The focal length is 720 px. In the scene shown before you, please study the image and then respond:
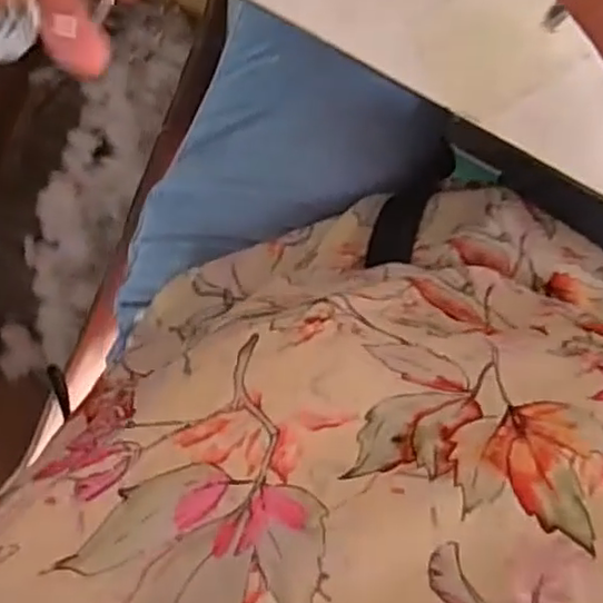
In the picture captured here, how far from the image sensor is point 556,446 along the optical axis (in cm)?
21.0

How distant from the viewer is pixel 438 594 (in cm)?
18.1

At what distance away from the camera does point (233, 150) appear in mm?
418

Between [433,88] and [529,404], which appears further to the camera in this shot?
[433,88]

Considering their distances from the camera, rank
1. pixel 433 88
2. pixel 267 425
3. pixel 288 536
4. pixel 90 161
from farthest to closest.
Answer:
pixel 90 161, pixel 433 88, pixel 267 425, pixel 288 536

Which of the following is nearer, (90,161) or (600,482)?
(600,482)

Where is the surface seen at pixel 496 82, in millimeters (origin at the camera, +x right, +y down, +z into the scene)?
(98, -111, 354)

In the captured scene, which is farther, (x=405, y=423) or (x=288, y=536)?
(x=405, y=423)

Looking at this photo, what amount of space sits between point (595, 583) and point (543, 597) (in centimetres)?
1.4

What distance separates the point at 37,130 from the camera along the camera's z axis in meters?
1.008

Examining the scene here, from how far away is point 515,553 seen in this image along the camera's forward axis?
0.191 metres

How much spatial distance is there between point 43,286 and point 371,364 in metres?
0.778

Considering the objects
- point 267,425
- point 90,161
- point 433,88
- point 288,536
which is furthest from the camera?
point 90,161

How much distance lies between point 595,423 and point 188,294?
0.810ft

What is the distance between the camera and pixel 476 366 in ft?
0.773

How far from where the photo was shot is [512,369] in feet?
0.776

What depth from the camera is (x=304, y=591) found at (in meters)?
0.180

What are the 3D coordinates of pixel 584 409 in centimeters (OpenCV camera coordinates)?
(8.4, 3.2, 22.1)

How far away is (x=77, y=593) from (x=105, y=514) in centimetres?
2.1

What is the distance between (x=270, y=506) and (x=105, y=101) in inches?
31.58

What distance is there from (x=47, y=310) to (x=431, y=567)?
32.42 inches

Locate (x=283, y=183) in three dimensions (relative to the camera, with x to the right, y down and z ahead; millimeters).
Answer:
(-11, -69, 406)

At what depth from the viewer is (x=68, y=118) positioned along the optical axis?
39.40 inches
